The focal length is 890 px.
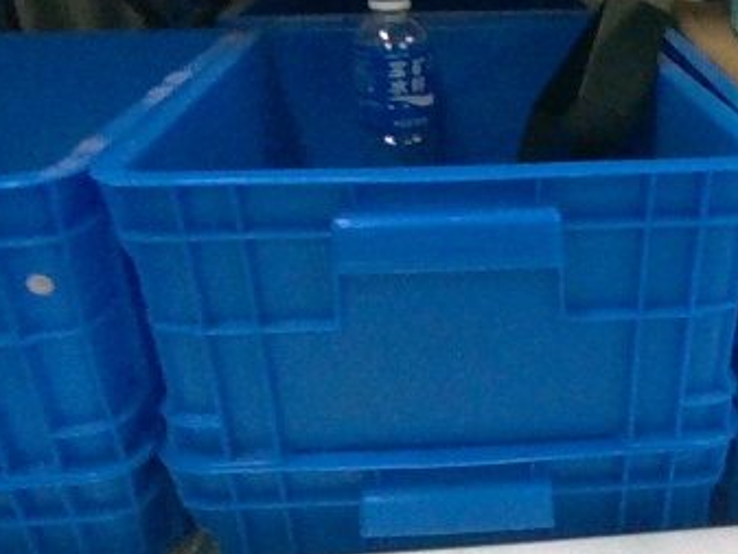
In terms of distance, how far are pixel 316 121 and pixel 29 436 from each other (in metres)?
0.396

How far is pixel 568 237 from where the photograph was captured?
0.398 m

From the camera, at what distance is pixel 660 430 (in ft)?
1.453

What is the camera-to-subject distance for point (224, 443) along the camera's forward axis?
0.457 m

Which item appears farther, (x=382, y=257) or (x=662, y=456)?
(x=662, y=456)

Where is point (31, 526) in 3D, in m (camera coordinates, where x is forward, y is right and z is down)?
(0.482, -0.174, 0.131)

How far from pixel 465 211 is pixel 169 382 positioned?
173 mm

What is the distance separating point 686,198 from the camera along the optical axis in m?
0.389

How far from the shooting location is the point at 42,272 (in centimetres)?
42.7

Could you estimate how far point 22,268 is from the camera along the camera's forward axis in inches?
16.74

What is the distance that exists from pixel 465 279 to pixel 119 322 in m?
0.175

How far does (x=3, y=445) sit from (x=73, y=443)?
32mm

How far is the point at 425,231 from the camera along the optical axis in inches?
15.29

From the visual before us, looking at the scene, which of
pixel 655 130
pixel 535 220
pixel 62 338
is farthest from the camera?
pixel 655 130

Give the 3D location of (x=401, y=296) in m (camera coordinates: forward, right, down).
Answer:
(0.417, 0.016, 0.009)

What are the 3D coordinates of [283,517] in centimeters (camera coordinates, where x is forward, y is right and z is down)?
(47.6, -4.6, 12.9)

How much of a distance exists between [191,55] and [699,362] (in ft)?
1.645

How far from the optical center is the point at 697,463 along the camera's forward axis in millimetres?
451

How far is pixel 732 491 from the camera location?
0.508 meters

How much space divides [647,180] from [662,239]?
31 mm

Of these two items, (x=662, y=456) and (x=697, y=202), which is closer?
(x=697, y=202)

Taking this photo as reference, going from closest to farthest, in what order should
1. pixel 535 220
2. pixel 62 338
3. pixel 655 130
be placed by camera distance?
1. pixel 535 220
2. pixel 62 338
3. pixel 655 130
